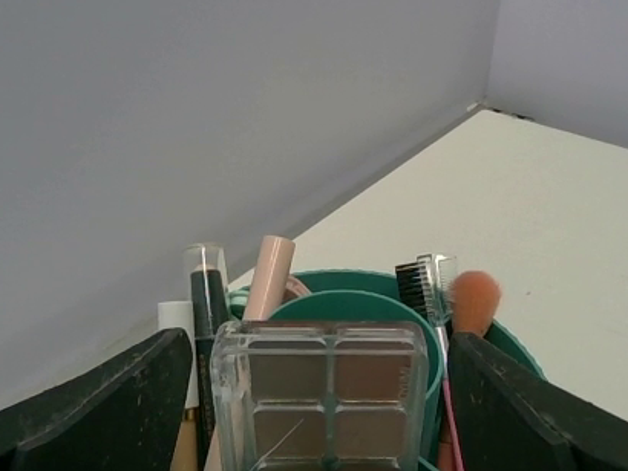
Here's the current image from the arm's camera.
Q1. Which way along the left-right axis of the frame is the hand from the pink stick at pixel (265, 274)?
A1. right

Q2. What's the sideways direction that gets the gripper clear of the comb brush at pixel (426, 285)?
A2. left

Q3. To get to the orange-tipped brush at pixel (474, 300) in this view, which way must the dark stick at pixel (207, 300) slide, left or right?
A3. right

